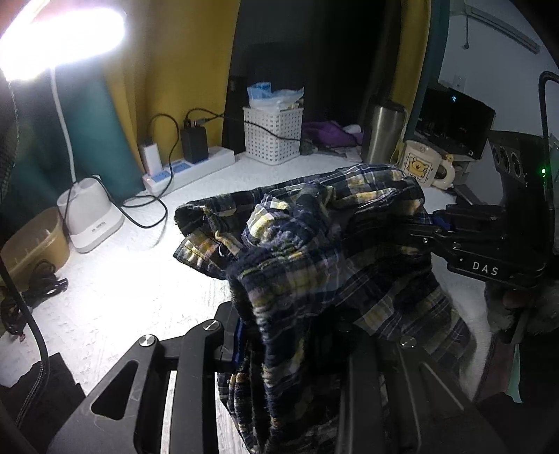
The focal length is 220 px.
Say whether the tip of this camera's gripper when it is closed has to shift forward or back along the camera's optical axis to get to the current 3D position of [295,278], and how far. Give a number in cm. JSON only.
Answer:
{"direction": "back", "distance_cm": 5.9}

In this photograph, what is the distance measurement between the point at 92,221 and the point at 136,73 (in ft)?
0.83

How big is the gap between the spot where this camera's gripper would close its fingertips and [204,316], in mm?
106

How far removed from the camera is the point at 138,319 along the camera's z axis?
0.17 m

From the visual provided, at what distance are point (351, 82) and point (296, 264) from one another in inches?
30.94

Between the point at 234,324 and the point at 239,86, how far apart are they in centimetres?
43.1

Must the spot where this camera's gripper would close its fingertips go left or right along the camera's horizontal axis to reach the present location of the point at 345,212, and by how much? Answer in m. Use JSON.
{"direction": "right", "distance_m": 0.040}

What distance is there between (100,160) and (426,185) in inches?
25.27

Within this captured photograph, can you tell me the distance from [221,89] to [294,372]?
43.9 centimetres

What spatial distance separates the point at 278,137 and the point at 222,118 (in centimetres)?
13.1

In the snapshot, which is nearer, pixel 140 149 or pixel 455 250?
pixel 455 250

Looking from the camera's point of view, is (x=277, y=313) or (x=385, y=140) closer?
(x=277, y=313)

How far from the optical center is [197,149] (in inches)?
14.37

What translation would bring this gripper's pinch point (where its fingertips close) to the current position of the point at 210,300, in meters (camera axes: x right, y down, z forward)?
(-0.068, 0.037, 0.074)

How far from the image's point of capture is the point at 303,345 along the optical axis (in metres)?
0.07

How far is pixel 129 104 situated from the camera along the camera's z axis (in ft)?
0.75

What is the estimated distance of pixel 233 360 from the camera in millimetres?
66

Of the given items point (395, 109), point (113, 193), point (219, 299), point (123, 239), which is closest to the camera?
point (219, 299)

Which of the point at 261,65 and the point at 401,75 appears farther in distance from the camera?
the point at 401,75

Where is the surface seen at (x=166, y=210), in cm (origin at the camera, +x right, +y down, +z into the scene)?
(-17.5, -3.3, 30.8)

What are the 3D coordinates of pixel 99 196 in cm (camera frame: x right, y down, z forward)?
(-28.7, -5.6, 25.6)

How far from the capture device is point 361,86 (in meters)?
0.62

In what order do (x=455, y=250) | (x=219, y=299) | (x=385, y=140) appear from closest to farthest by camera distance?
1. (x=455, y=250)
2. (x=219, y=299)
3. (x=385, y=140)

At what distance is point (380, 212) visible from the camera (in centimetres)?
14.8

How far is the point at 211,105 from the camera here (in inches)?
13.92

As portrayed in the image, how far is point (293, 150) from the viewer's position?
44.7 centimetres

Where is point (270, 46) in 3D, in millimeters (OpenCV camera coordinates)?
(-14, -414, 347)
